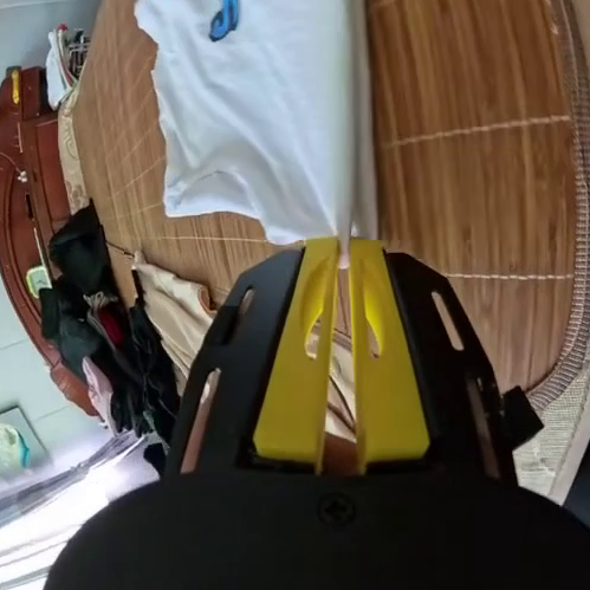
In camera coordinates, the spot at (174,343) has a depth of 88.5 cm.
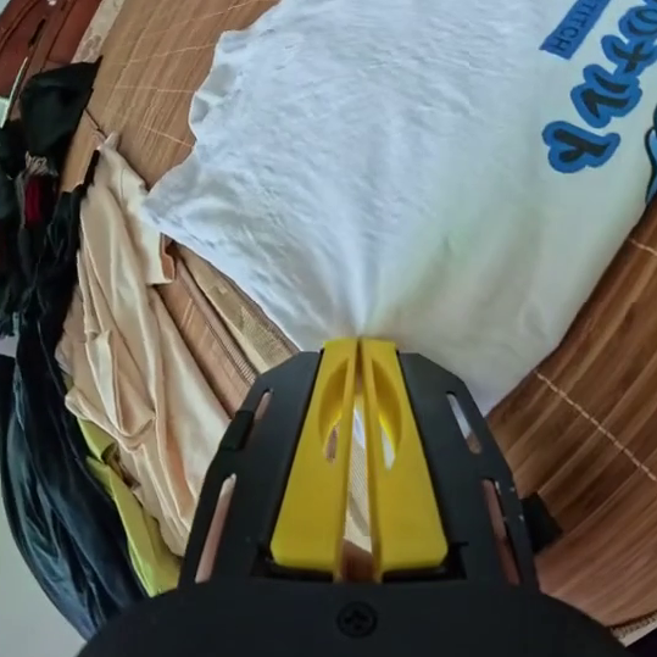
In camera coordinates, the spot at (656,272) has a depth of 12.9 cm.
